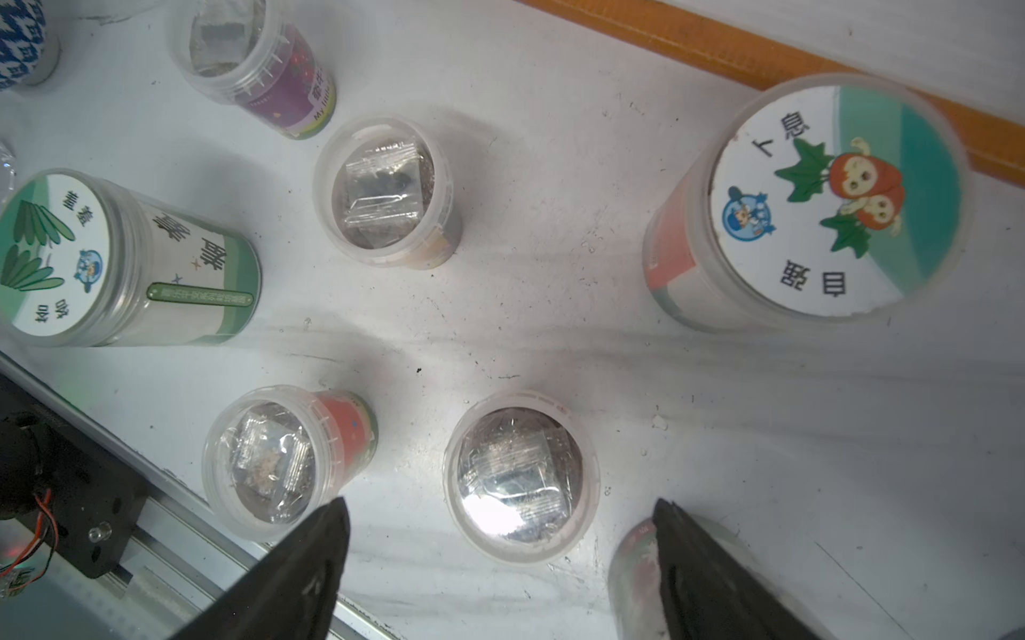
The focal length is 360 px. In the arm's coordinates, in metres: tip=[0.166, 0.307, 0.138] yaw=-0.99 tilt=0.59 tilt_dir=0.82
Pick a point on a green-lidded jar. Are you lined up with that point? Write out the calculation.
Green-lidded jar: at (119, 272)
Going straight down, the gripper lands at: (522, 460)
Offset right in the image ≈ -0.193 m
Offset up in the image ≈ 0.078 m
Image right, in the arm's axes = (cos(yaw), sin(yaw)) = (cos(-0.99), sin(-0.99)) = (0.549, -0.836)
Image up, in the arm's axes = (-sin(yaw), cos(yaw)) = (0.836, 0.549)
Move = offset right × image right + offset up × image up = -0.193 × (0.549, -0.836) + 0.078 × (0.836, 0.549) = (-0.041, 0.204) m
Goal = tip + move = (0.166, 0.307) + (-0.041, 0.204) = (0.125, 0.511) m
Length of the move = √((-0.041)² + 0.204²) = 0.208 m
Lined up (within 0.02 m)? 0.208 ≥ 0.02, so no
